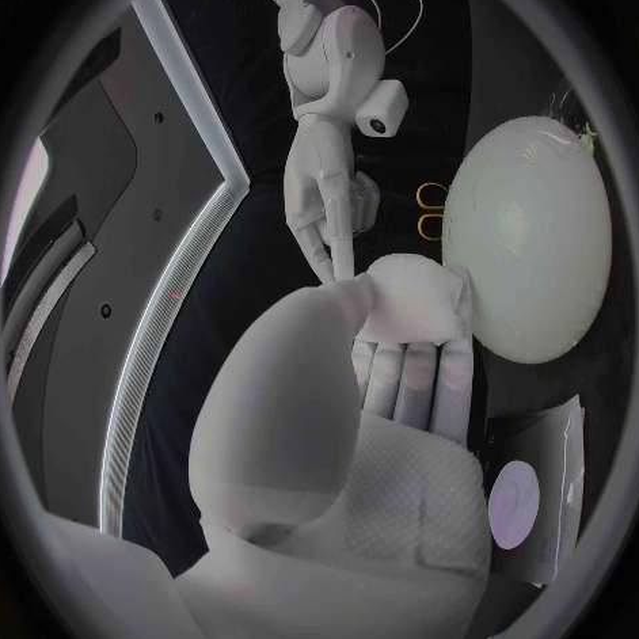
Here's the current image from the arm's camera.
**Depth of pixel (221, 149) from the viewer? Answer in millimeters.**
1136

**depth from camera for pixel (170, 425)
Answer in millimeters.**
856

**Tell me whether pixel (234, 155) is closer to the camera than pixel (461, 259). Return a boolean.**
false

